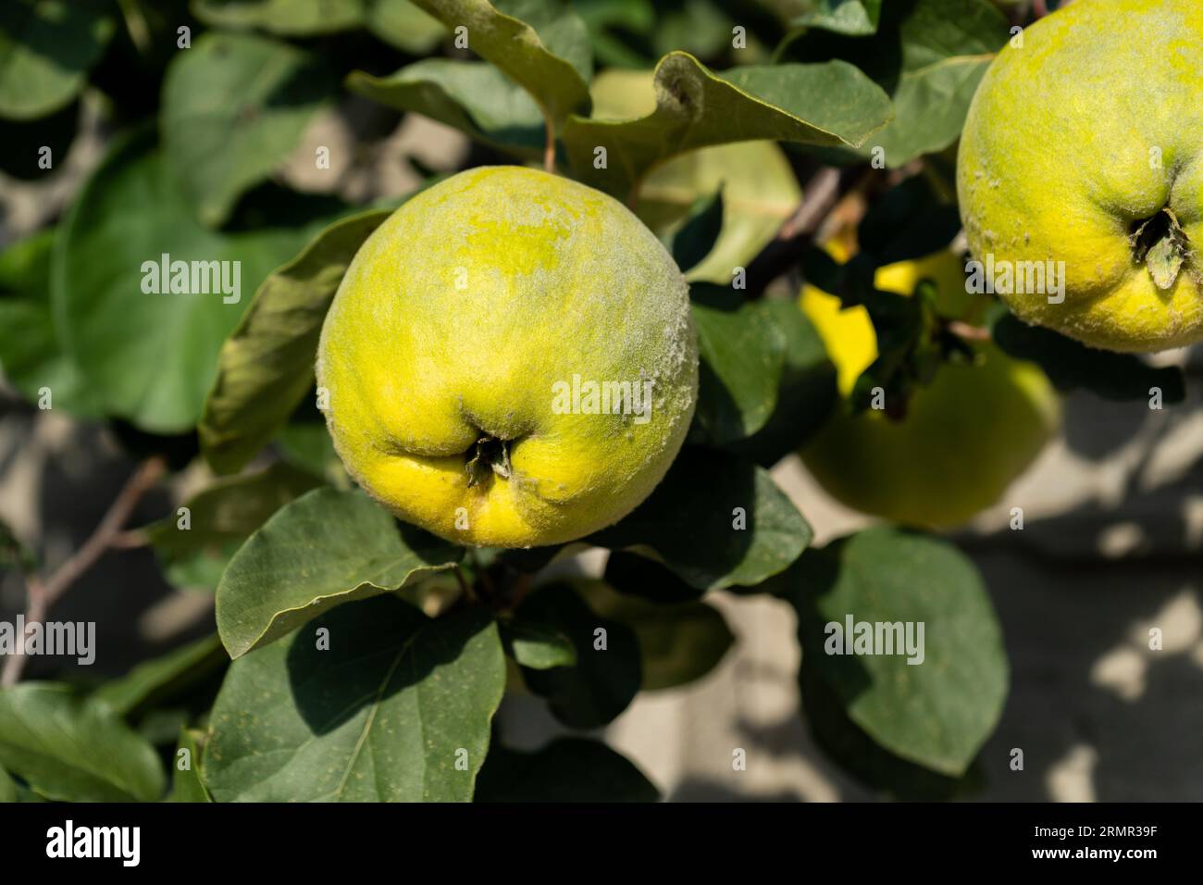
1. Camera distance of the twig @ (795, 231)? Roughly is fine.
From where the picture was taken, the twig @ (795, 231) is about 19 in away.
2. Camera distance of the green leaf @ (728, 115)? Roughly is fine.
From where the picture was taken, the green leaf @ (728, 115) is about 15 in away.
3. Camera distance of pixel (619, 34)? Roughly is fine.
From where the picture was taken, pixel (619, 34) is about 25 in away.
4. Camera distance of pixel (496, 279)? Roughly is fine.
From where the picture was taken, pixel (496, 279) is about 14 in away.
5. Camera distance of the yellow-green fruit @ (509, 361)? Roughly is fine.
From where the picture was taken, the yellow-green fruit @ (509, 361) is about 13 in away.
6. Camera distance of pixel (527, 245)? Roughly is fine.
From where the picture was taken, pixel (527, 245) is about 14 in away.
